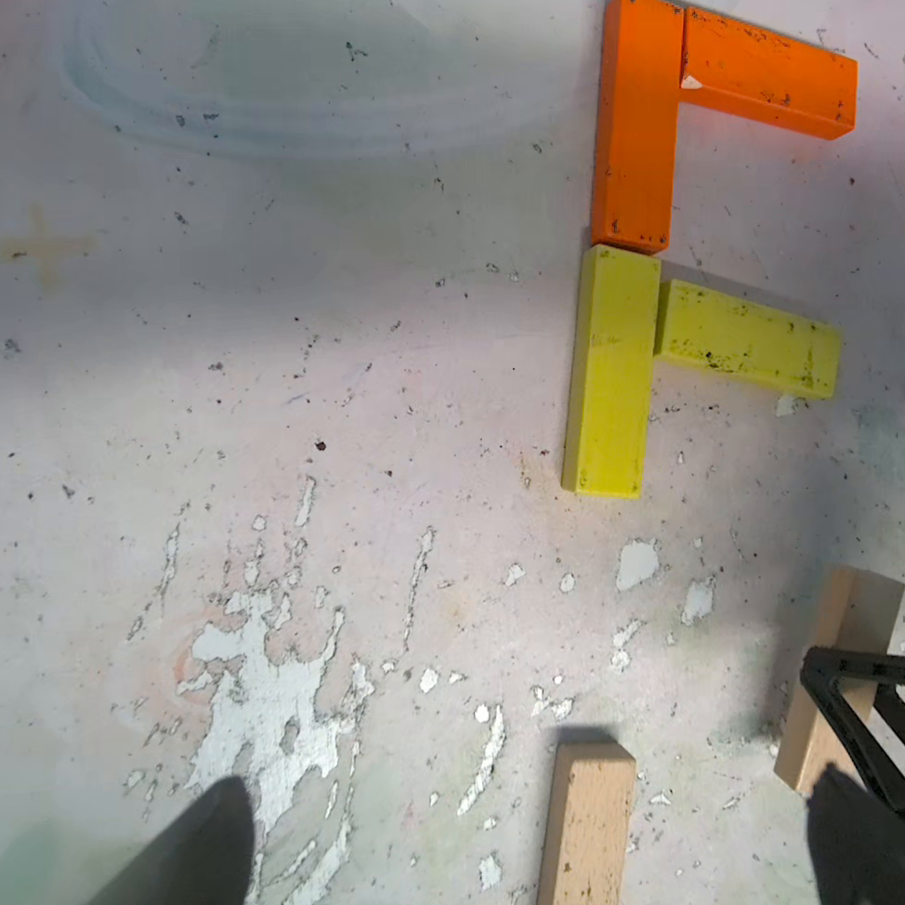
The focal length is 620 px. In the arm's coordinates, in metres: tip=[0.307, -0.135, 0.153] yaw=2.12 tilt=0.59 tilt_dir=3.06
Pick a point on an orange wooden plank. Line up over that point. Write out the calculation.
Orange wooden plank: at (645, 25)
Going straight down, the gripper lands at: (389, 572)
Error right in the picture ≈ 0.096 m
Error up in the picture ≈ 0.193 m
Picture right, in the arm's axes = (cos(yaw), sin(yaw)) = (cos(2.12), sin(2.12)) = (-0.522, 0.853)
Picture up, in the arm's axes = (-sin(yaw), cos(yaw)) = (-0.853, -0.522)
Move = error right × picture right + error up × picture up = 0.096 × (-0.522, 0.853) + 0.193 × (-0.853, -0.522) = (-0.215, -0.019) m
Target = tip + move = (0.307, -0.135) + (-0.215, -0.019) = (0.092, -0.154) m
Length of the move = √((-0.215)² + (-0.019)²) = 0.216 m
Lined up before moving (within 0.02 m)? 0.216 ≥ 0.02, so no
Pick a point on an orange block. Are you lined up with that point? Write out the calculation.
Orange block: at (756, 75)
Going straight down, the gripper lands at: (389, 572)
Error right in the picture ≈ 0.148 m
Error up in the picture ≈ 0.185 m
Picture right, in the arm's axes = (cos(yaw), sin(yaw)) = (cos(2.12), sin(2.12)) = (-0.522, 0.853)
Picture up, in the arm's axes = (-sin(yaw), cos(yaw)) = (-0.853, -0.522)
Move = error right × picture right + error up × picture up = 0.148 × (-0.522, 0.853) + 0.185 × (-0.853, -0.522) = (-0.235, 0.030) m
Target = tip + move = (0.307, -0.135) + (-0.235, 0.030) = (0.072, -0.105) m
Length of the move = √((-0.235)² + 0.030²) = 0.237 m
Lined up (within 0.02 m)? 0.237 ≥ 0.02, so no
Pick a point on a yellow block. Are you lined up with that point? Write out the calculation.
Yellow block: at (620, 277)
Going straight down, the gripper lands at: (389, 572)
Error right in the picture ≈ 0.085 m
Error up in the picture ≈ 0.102 m
Picture right, in the arm's axes = (cos(yaw), sin(yaw)) = (cos(2.12), sin(2.12)) = (-0.522, 0.853)
Picture up, in the arm's axes = (-sin(yaw), cos(yaw)) = (-0.853, -0.522)
Move = error right × picture right + error up × picture up = 0.085 × (-0.522, 0.853) + 0.102 × (-0.853, -0.522) = (-0.131, 0.019) m
Target = tip + move = (0.307, -0.135) + (-0.131, 0.019) = (0.176, -0.116) m
Length of the move = √((-0.131)² + 0.019²) = 0.132 m
Lined up (within 0.02 m)? 0.132 ≥ 0.02, so no
